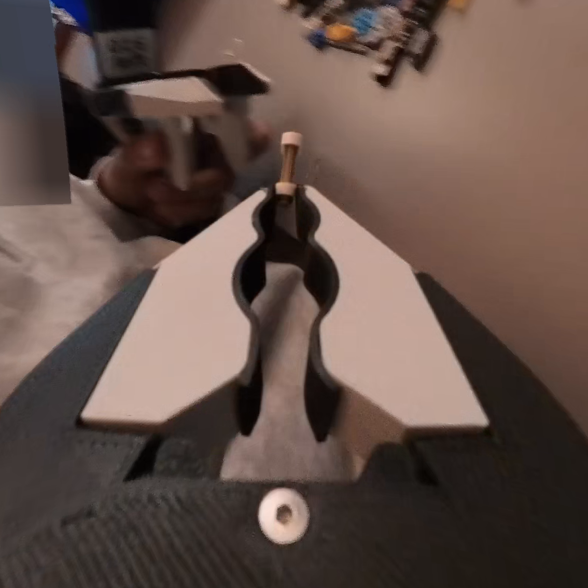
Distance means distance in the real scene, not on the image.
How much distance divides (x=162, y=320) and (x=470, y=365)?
0.06 metres

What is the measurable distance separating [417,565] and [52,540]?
0.04 m

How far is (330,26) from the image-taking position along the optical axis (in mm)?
279

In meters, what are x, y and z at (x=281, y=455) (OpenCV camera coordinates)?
(-0.007, 0.073, 0.211)

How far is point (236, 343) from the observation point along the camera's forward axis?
0.259 ft

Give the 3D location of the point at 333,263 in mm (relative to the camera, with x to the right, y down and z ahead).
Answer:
(9, -8, 97)

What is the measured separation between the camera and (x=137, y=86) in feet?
0.63

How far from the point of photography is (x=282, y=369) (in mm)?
241

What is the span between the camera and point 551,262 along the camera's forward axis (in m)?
0.19

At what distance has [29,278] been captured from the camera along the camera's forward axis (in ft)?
0.79

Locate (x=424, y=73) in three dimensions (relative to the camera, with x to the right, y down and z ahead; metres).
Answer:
(0.078, -0.134, 0.235)

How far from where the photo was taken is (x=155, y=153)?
234 millimetres

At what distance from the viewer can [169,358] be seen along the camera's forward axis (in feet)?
0.25

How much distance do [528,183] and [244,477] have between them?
7.50 inches

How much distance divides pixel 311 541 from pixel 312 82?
301mm

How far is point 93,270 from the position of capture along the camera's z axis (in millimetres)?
264
